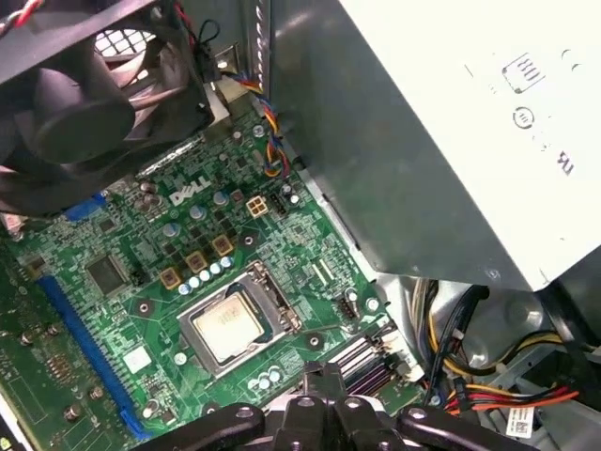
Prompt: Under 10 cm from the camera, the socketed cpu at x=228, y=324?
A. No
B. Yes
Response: A

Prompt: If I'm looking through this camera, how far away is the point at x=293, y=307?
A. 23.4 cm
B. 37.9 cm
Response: A

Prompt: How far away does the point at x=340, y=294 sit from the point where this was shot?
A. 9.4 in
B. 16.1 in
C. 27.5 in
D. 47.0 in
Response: A

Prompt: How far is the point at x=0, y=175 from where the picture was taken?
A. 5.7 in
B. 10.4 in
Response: A

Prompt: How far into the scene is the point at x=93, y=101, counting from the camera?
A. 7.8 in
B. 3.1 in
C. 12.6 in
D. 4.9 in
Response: D

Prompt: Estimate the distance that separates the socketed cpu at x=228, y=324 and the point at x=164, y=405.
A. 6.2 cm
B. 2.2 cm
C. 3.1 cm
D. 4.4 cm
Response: A

